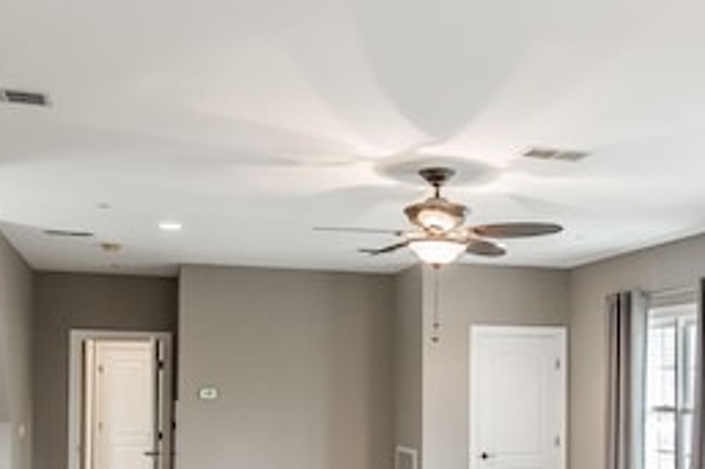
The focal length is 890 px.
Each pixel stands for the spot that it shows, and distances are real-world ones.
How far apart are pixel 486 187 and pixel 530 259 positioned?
2702 mm

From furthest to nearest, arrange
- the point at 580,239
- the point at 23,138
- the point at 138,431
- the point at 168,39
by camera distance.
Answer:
the point at 138,431
the point at 580,239
the point at 23,138
the point at 168,39

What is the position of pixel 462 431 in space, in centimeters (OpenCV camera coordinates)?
(96, 172, 757)

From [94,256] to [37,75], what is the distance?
4.74 meters

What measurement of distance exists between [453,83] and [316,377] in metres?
5.52

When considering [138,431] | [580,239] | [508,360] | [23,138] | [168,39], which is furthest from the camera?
[138,431]

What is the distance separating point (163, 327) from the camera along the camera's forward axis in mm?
9084

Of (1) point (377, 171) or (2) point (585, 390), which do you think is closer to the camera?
(1) point (377, 171)

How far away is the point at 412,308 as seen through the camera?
8016 mm

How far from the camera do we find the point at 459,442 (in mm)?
7562

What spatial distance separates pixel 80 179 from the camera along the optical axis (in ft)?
16.0

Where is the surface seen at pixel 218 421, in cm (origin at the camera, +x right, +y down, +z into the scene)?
(-120, 170, 807)

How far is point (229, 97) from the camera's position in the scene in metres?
3.44

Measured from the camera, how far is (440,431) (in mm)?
7521

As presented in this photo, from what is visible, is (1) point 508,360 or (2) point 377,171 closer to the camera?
(2) point 377,171

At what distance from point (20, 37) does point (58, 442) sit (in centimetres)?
657

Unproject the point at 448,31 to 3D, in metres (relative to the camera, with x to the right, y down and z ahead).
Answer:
(0.30, -0.60, 2.78)

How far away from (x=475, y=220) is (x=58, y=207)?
101 inches

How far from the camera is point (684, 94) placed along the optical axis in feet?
10.6

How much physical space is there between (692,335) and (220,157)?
12.3 ft

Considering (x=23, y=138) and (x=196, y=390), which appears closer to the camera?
(x=23, y=138)

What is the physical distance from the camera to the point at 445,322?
303 inches

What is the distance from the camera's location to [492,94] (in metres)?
3.31
